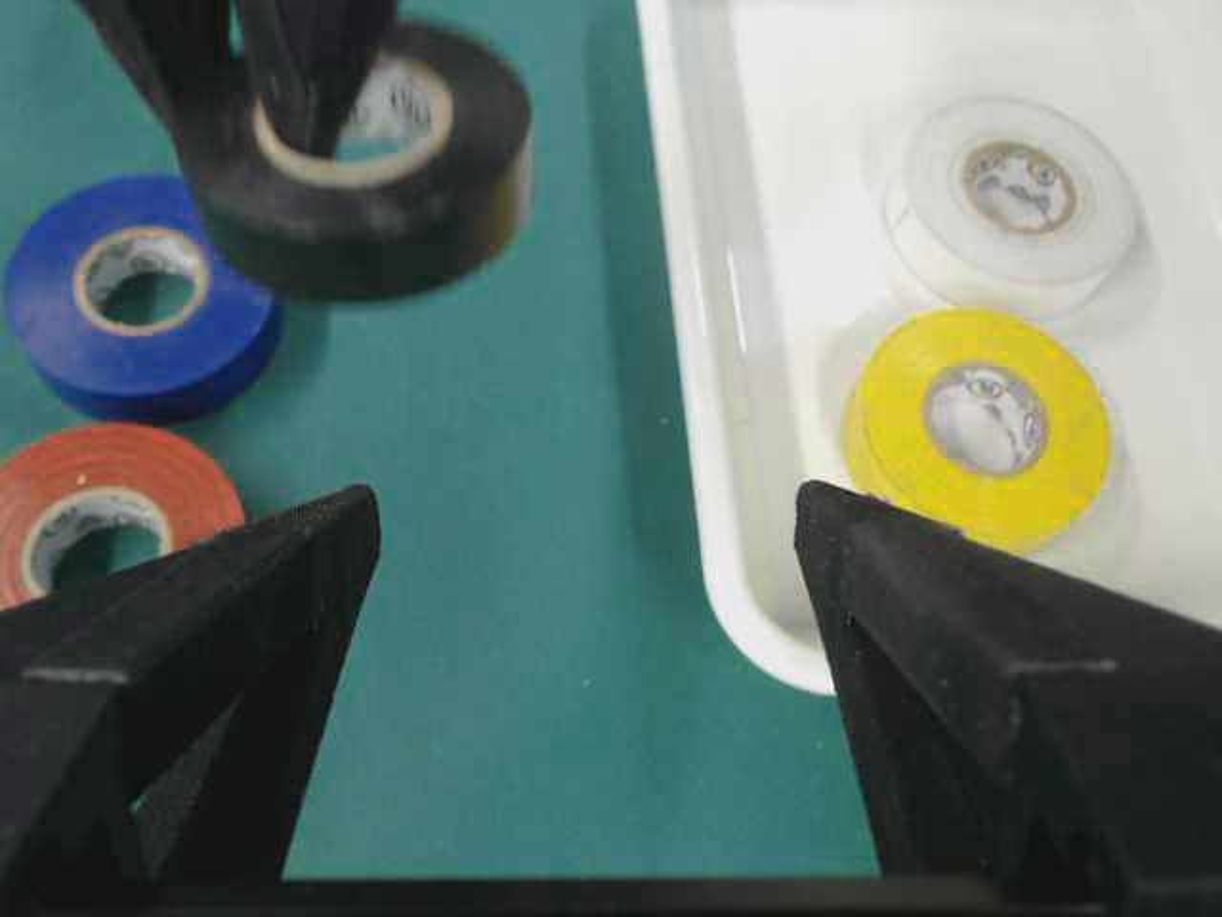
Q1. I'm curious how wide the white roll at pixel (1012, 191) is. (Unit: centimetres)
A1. about 7.5 cm

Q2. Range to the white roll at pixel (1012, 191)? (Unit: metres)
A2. about 0.396 m

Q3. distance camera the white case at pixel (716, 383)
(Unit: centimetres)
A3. about 32.8 cm

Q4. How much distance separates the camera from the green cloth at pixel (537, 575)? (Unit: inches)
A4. about 13.3 in

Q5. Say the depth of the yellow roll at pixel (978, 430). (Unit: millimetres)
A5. about 361 mm

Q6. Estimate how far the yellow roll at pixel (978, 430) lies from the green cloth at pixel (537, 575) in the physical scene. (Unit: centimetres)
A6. about 13.6 cm

